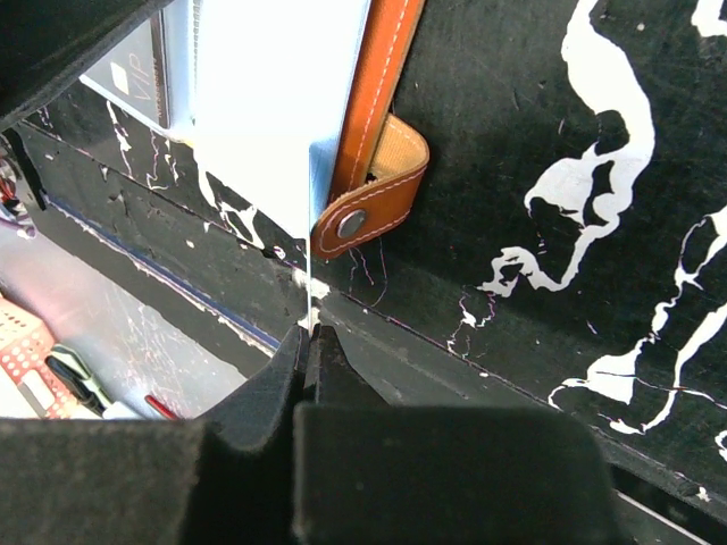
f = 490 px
**Which has the lower depth value, the surface at <712, 136> or the surface at <539, 511>?**
surface at <539, 511>

**Please compute the straight-line distance between the surface at <712, 136> and the surface at <621, 168>. In centimetres, please. Leave out the unit.**
1.8

**Seen from the camera, which is farther off, the surface at <328, 478> or the surface at <621, 168>?**
surface at <621, 168>

**How long would a straight line from the surface at <539, 511> to the surface at <328, 478> be (centimetres)? Leave out the unit.**
1.3

**Say whether the surface at <395, 97> is located less than 20 cm from the camera that shot this.**
yes

